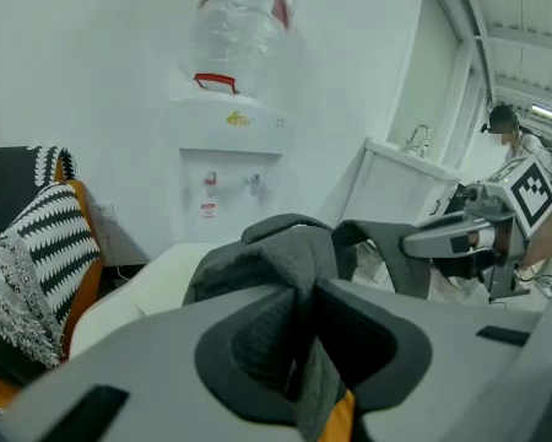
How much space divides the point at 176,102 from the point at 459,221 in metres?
0.497

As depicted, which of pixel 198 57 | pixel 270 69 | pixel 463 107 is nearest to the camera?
pixel 198 57

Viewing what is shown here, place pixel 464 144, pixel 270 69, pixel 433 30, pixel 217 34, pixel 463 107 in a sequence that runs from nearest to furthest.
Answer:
pixel 217 34, pixel 270 69, pixel 433 30, pixel 463 107, pixel 464 144

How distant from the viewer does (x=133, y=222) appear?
69.5cm

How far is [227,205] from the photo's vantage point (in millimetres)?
510

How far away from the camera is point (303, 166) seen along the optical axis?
2.941ft

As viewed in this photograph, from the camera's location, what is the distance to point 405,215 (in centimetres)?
88.9

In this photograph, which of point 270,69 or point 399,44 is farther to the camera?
point 399,44

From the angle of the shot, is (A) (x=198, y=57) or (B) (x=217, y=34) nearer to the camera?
(B) (x=217, y=34)

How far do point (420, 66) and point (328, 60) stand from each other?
1241 millimetres

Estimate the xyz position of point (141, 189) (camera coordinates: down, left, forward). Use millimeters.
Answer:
(-99, 518, 643)

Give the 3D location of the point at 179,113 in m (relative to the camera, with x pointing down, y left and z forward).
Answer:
(-0.198, 0.195, 0.307)

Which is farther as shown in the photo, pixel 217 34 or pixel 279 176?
pixel 279 176

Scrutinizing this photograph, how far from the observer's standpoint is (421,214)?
84.0 cm

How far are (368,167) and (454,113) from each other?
2073 mm

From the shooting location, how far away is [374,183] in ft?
3.356

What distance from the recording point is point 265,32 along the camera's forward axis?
29.1 centimetres

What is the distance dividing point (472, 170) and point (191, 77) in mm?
5499

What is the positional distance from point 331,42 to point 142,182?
0.987 m

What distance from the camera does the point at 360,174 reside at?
43.35 inches

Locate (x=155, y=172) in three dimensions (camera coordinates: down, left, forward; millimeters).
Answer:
(-163, 457, 630)

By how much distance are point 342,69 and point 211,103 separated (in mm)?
741

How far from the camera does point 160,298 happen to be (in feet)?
1.144
